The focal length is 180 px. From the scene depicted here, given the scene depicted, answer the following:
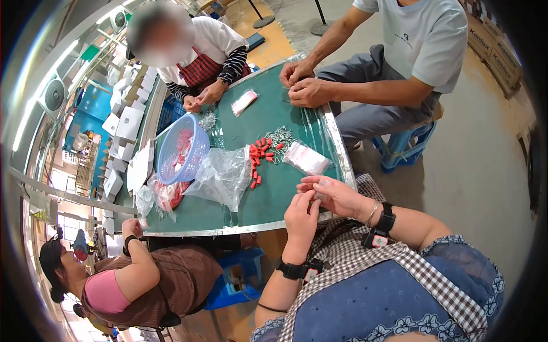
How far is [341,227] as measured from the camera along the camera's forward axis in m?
0.513

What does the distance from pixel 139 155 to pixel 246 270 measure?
1.000m

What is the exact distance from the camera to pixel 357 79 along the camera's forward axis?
1.971ft

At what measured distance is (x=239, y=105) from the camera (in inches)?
24.06

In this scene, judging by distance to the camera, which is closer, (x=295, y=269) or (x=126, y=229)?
(x=295, y=269)

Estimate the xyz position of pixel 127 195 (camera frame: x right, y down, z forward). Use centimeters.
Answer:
(-110.6, 18.7, 96.2)

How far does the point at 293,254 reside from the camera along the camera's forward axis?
351 mm

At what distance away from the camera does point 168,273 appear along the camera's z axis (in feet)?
1.761

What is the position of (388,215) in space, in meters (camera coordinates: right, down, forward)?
(0.235, 0.093, 0.297)

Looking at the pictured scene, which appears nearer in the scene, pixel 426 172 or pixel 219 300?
pixel 219 300

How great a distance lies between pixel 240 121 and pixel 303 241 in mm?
458

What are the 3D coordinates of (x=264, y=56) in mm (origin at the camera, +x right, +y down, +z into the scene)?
(-113, -1284, 1672)

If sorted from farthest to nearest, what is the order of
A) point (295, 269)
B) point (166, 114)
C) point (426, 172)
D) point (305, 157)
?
point (166, 114) > point (426, 172) > point (305, 157) > point (295, 269)

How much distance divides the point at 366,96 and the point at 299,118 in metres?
0.211

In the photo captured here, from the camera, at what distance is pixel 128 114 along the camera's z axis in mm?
1025

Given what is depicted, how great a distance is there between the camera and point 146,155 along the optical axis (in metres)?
0.816

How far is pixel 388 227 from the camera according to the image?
0.295 meters

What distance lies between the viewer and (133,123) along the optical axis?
3.440 ft

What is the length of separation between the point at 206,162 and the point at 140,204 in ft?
1.797

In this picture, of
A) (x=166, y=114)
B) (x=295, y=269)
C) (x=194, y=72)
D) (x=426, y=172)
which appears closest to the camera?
(x=295, y=269)

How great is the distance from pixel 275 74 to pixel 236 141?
0.293 m

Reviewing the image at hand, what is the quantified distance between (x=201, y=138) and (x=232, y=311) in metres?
1.527

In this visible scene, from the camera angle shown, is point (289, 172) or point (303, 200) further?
point (289, 172)
